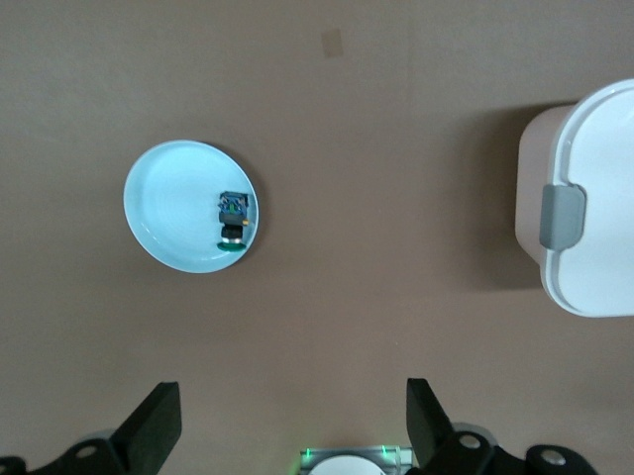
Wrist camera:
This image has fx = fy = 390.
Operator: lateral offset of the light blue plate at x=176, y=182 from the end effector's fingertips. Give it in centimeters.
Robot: 18.8 to the left
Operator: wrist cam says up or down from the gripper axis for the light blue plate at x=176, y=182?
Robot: up
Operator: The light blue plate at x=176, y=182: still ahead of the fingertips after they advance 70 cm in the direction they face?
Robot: no
